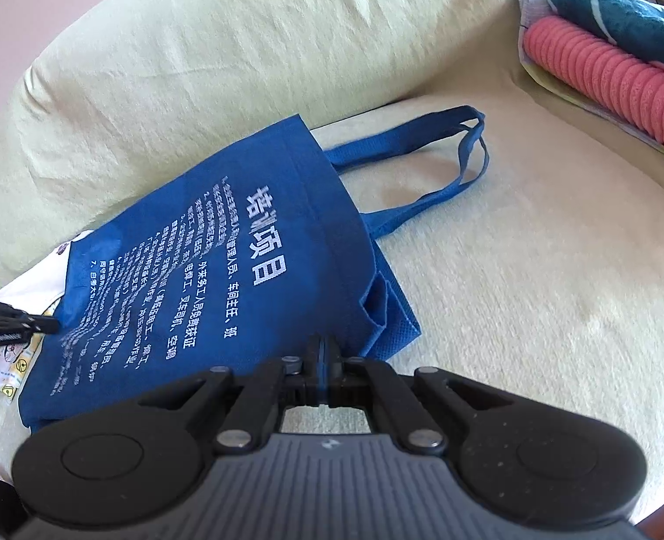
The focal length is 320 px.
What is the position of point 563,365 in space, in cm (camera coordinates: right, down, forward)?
(11.1, 4.6, 12.2)

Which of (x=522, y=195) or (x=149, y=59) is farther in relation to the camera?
(x=149, y=59)

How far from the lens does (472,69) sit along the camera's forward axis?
447 millimetres

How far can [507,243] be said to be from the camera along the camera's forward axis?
187 millimetres

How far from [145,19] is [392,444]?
2.090 feet

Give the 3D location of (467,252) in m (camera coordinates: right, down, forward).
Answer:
(0.085, -0.011, 0.193)

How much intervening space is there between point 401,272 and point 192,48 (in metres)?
0.498

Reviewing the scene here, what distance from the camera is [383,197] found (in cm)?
26.7

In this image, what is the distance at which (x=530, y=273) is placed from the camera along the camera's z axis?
16.5cm

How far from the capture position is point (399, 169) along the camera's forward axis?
0.286 meters

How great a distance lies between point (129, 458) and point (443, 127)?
0.989 ft

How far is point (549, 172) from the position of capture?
228 mm

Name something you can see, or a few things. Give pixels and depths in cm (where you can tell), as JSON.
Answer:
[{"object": "pale green back cushion", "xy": [205, 51], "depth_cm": 41.3}, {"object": "teal patterned cloth", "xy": [620, 20]}, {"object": "shopping bag", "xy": [197, 265]}, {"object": "pink ribbed roll", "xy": [607, 86]}, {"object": "sofa seat", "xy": [533, 291], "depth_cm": 15.6}]

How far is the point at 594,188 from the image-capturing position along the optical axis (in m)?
0.196

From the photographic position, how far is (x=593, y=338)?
0.404 feet

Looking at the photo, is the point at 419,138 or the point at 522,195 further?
the point at 419,138

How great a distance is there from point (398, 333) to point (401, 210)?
102mm
